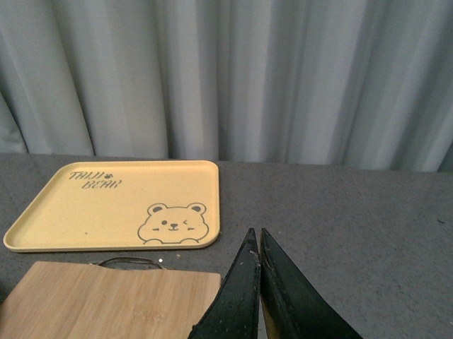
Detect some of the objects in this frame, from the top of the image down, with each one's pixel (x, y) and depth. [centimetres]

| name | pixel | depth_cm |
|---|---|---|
| gray curtain | [357, 83] | 53.5 |
| yellow tray | [144, 205] | 48.2 |
| wooden cutting board | [52, 300] | 31.6 |

